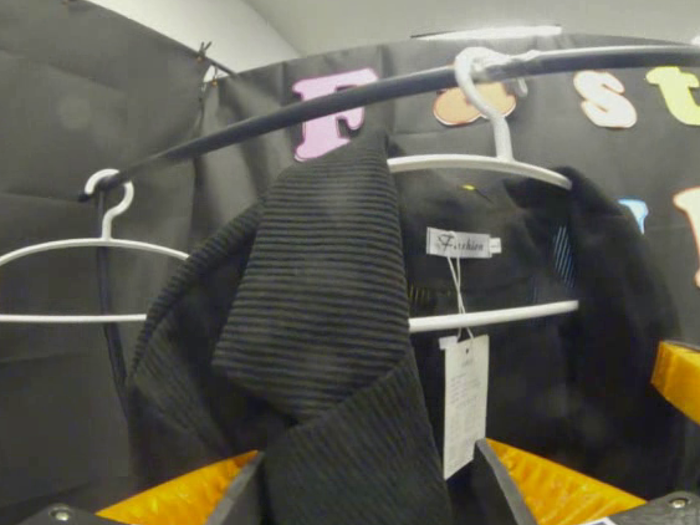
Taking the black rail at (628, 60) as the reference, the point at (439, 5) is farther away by 207 centimetres.
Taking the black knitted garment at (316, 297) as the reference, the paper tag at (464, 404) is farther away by 8 centimetres.
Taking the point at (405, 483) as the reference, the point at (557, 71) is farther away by 11 centimetres.
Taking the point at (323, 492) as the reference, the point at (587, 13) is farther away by 176 centimetres.
